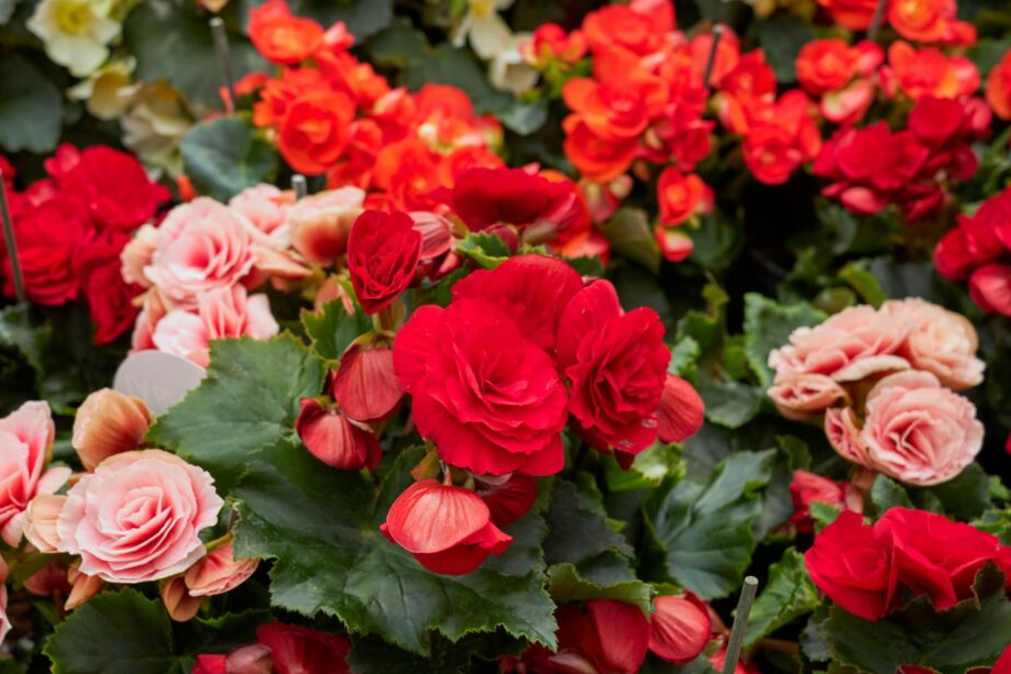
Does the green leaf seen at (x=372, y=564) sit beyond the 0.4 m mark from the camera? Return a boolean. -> true
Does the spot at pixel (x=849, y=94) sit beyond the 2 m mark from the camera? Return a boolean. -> false
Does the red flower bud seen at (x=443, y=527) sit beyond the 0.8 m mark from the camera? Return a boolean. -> false
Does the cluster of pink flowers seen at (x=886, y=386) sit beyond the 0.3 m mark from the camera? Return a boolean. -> true
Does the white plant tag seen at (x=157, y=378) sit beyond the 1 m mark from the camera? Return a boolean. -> false
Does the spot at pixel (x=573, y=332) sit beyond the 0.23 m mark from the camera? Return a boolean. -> true
